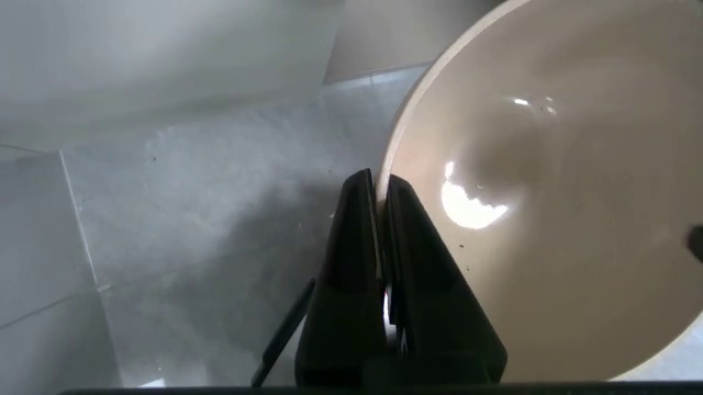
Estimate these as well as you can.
lens-to-point at [90, 315] distance - 55.4 cm
measured depth of the point at [186, 199] - 61.1 cm
depth reading for the point at [29, 329] - 44.4 cm
the point at [431, 46] observed depth - 56.2 cm
camera range to the point at [294, 252] - 65.3 cm
real distance the point at [186, 199] to the point at [255, 377] - 34.2 cm
